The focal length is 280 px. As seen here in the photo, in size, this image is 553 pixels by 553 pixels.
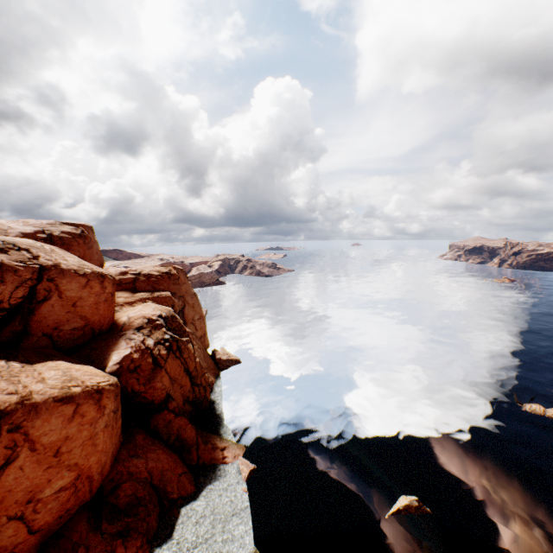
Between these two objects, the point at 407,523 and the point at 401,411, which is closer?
the point at 407,523

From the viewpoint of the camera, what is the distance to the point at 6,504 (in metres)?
18.6

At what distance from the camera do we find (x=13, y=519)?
18766 millimetres

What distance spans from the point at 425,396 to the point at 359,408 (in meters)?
11.5

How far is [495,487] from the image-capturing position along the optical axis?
92.6 feet

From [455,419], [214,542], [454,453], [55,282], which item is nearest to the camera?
[214,542]

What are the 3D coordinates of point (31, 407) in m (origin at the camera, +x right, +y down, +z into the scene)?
(-17.79, 9.51, 20.08)

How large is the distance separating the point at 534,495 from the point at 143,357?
4272 cm

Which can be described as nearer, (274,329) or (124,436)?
(124,436)

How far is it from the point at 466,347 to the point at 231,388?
166 feet

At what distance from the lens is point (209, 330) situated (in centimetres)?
7469

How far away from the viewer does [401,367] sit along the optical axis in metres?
52.4

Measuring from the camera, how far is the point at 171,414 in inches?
1254

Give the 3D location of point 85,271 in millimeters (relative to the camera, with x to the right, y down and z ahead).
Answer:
(-22864, -568, 33031)

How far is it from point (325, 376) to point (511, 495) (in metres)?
27.2

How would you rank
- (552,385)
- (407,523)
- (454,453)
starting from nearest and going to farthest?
1. (407,523)
2. (454,453)
3. (552,385)

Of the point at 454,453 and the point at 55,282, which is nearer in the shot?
the point at 55,282

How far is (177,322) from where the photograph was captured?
132 ft

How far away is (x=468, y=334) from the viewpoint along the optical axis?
66812 mm

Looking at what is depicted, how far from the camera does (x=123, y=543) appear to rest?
20828mm

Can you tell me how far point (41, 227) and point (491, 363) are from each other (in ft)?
254

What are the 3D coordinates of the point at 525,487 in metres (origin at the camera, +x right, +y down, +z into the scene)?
(25.40, 21.53, 28.17)

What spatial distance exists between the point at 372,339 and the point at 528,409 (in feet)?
97.2
